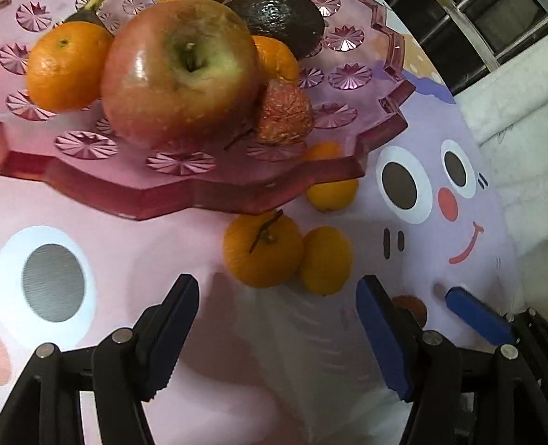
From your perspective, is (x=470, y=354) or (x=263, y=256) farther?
(x=263, y=256)

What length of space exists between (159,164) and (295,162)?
52mm

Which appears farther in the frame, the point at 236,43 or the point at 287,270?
the point at 287,270

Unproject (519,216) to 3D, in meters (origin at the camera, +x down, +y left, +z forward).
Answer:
(-0.003, -0.304, 0.258)

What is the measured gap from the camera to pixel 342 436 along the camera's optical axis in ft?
0.483

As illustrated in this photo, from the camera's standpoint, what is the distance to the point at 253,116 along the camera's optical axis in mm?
115

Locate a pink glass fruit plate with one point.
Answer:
[99, 175]

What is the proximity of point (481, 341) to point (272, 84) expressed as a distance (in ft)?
0.961

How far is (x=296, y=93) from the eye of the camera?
110 millimetres

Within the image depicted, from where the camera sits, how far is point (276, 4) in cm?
13.4

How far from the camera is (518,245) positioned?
0.880 feet

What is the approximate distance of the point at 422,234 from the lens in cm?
20.9

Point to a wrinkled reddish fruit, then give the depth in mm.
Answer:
[283,113], 111 mm

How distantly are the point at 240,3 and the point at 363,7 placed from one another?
0.322 ft

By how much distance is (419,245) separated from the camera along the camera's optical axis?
0.673 ft

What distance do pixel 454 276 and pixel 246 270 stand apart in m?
0.194

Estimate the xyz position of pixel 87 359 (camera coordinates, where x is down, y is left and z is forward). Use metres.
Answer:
(0.043, 0.057, 0.067)

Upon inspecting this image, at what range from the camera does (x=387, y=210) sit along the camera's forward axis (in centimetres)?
20.1

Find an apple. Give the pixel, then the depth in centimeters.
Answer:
[178, 71], 7.9 centimeters

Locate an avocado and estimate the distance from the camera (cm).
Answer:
[275,16], 13.6 cm

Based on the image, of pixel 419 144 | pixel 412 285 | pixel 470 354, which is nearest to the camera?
pixel 470 354
